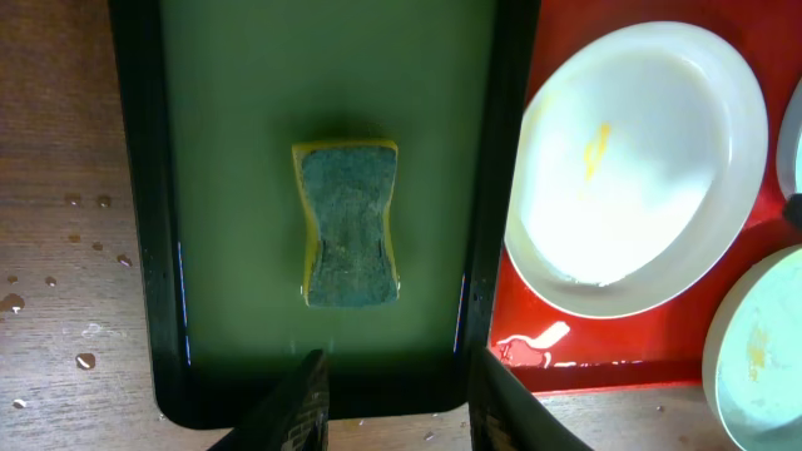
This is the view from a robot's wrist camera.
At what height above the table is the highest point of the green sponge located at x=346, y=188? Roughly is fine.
~3 centimetres.
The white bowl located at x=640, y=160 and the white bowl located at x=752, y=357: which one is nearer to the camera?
The white bowl located at x=640, y=160.
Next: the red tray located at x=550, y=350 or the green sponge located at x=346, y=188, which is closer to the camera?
The green sponge.
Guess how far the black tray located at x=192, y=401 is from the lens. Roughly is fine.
~24 centimetres.
